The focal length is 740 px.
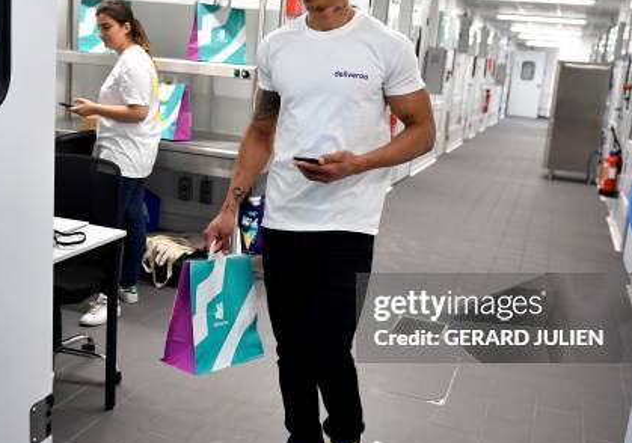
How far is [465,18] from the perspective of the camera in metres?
12.0

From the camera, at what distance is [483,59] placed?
1587 cm

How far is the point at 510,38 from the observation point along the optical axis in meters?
22.6

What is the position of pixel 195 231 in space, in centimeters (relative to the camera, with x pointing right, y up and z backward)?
(-85, -7, -521)

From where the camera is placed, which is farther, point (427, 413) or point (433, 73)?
point (433, 73)

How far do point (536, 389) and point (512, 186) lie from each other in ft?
20.1

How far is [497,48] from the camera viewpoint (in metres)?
20.0

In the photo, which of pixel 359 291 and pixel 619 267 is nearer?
pixel 359 291

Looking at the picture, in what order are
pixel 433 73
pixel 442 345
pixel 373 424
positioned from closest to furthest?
pixel 373 424, pixel 442 345, pixel 433 73

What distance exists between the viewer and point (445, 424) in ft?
9.72

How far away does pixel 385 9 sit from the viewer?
22.8 ft

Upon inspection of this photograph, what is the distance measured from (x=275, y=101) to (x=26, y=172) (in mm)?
761

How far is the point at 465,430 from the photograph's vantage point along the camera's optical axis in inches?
115

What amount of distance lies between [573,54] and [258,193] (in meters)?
22.5

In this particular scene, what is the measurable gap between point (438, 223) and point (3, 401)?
16.7ft

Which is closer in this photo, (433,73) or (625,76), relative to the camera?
(625,76)

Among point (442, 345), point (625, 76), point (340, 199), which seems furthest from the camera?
point (625, 76)

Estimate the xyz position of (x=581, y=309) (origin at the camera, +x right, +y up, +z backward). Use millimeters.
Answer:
(1583, -526, -4554)

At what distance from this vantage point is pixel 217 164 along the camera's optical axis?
446 cm

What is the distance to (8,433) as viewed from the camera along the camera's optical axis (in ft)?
6.57

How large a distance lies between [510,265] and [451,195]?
9.25 ft

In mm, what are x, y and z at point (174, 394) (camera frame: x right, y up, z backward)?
(-574, -698, -2989)

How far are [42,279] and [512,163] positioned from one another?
10.3 meters
